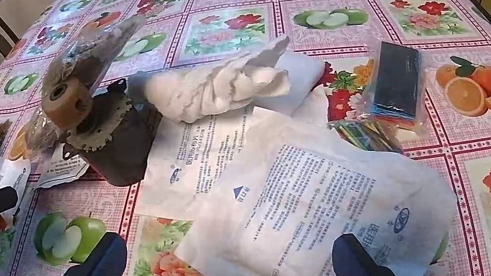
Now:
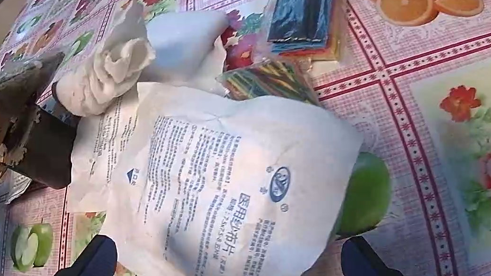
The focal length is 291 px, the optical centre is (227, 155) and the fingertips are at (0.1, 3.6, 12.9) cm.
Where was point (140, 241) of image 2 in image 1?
[238, 255]
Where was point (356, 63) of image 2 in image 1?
[428, 137]
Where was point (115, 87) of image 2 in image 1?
[229, 104]
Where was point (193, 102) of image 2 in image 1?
[329, 141]
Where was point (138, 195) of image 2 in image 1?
[245, 212]
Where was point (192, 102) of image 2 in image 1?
[327, 141]
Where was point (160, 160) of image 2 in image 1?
[289, 184]
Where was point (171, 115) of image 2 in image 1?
[304, 148]
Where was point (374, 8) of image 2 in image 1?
[442, 94]
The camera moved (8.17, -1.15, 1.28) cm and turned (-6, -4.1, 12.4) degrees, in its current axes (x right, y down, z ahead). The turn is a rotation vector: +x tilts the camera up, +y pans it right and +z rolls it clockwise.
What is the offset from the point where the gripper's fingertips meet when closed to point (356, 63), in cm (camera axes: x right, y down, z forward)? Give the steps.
Match in image 1: (428, 137)
Lens distortion: too large to triangulate
Depth ≈ 15.6 cm
Right of the camera ≈ 7.7 cm
Down from the camera ≈ -5.5 cm
Offset = (right, down, depth) − fingertips = (7.7, -5.5, 15.6) − (0.1, 3.6, 12.9) = (7.6, -9.1, 2.7) cm
Would the fingertips close on that exact spot? no
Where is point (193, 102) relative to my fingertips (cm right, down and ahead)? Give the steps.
Match in image 1: (329, 141)
Lens distortion: small
With the camera's turn undone = (329, 141) rotated by (6, 4.1, -12.4) degrees = (346, 85)
Parallax in x = 346 − 193 = 153 px
Pixels from centre = 346 − 227 = 119 px
Depth = (focal length × move right − pixels from centre × move ahead) ÷ parallax = (291 × 8.17 − 119 × 1.28) ÷ 153 = (2377.47 − 152.32) ÷ 153 = 2225.15 ÷ 153 = 14.5 cm
Right of the camera = (x − centre x) × depth ÷ focal length = (193 − 227) × 14.5 ÷ 291 = -1.7 cm
Down from the camera = (y − centre y) × depth ÷ focal length = (102 − 155) × 14.5 ÷ 291 = -2.6 cm
Offset = (right, down, depth) − fingertips = (-1.7, -2.6, 14.5) − (0.1, 3.6, 12.9) = (-1.8, -6.2, 1.6) cm
Would the fingertips close on that exact spot? no
